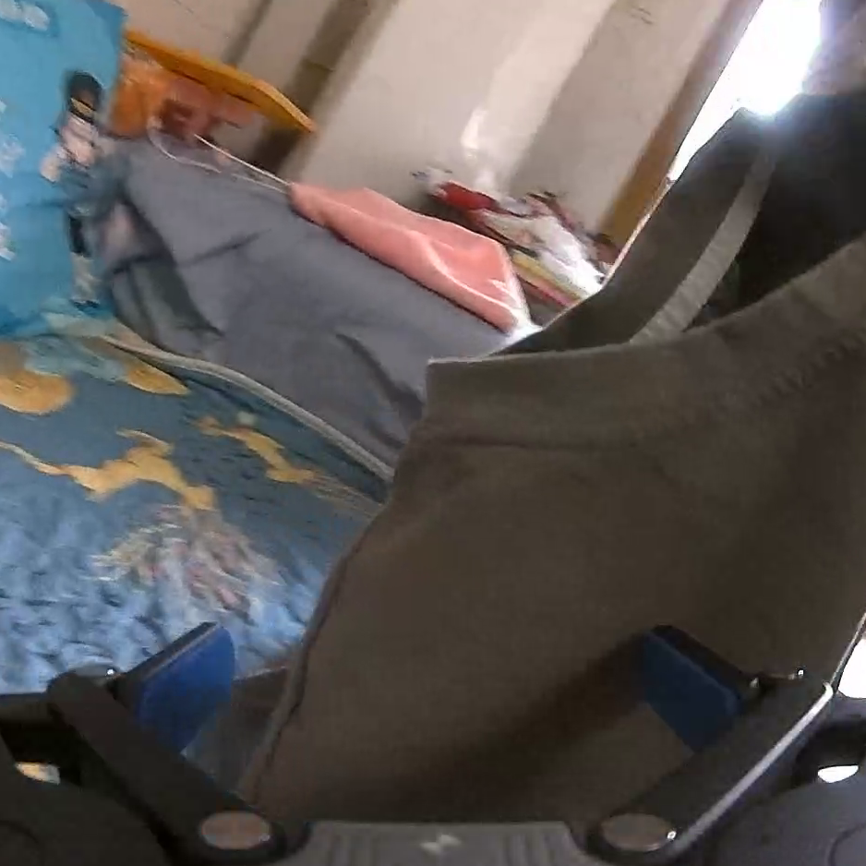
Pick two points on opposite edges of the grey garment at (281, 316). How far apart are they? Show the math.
Actual size ≈ 17.3 cm
Opposite edges: (251, 377), (326, 230)
Size in the image = √((326 - 251)² + (377 - 230)²) = 165 px
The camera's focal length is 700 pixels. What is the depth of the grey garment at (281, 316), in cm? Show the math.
Distance from the camera = focal length × actual size / size in the image = 700 × 17.3 / 165 = 73.4 cm
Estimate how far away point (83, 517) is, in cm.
38.2
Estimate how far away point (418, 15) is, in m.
0.932
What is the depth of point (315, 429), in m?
0.682
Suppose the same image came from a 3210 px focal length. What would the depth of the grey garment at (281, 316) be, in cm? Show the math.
Distance from the camera = focal length × actual size / size in the image = 3210 × 17.3 / 165 = 336.6 cm
